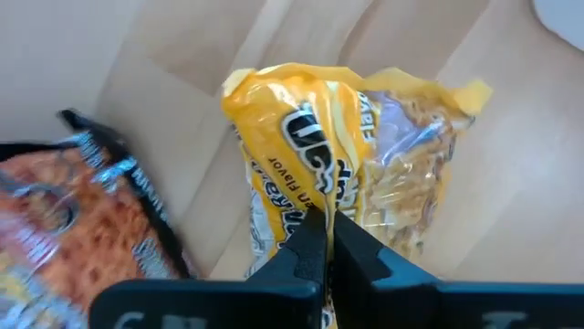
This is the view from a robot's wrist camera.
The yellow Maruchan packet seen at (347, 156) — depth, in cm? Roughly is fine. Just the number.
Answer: 10
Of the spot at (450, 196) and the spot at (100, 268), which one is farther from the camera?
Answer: spot at (450, 196)
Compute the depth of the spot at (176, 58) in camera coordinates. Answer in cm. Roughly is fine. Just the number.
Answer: 14
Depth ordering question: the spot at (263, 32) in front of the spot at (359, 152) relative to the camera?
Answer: no
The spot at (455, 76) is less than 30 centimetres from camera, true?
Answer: yes
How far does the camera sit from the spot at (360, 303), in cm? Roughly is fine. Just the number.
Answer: 6
